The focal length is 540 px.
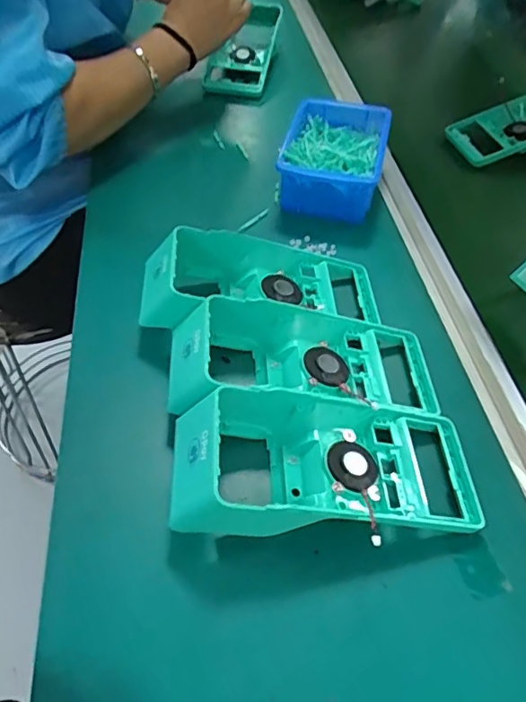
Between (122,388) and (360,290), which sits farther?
(360,290)

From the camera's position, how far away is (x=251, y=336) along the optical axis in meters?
0.413

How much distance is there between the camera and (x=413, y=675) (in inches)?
11.20

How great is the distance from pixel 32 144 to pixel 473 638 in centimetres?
51.2

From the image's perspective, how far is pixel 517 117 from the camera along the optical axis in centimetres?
65.7

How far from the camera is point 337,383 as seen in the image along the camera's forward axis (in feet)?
1.247

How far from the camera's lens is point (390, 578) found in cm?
31.4

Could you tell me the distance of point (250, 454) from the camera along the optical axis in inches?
14.41

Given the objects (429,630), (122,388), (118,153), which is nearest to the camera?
(429,630)

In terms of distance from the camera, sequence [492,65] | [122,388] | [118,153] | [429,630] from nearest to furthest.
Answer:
[429,630], [122,388], [118,153], [492,65]

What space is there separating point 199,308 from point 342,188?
0.691 ft

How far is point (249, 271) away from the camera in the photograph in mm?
453

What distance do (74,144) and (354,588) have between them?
1.624 ft

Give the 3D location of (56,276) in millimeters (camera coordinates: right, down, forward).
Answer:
(-288, -103, 749)

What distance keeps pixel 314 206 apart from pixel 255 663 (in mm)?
393

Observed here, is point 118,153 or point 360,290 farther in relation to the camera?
point 118,153

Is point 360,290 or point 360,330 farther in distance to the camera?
point 360,290

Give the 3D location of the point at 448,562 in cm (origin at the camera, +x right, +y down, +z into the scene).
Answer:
(11.1, 12.7, 32.2)

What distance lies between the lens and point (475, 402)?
15.74 inches

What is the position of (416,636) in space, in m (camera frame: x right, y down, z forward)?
(0.084, 0.157, 0.297)

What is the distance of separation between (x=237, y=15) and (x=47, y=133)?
0.943 feet

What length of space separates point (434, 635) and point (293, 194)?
0.385m

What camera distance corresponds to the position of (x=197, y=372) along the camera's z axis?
34.7 centimetres
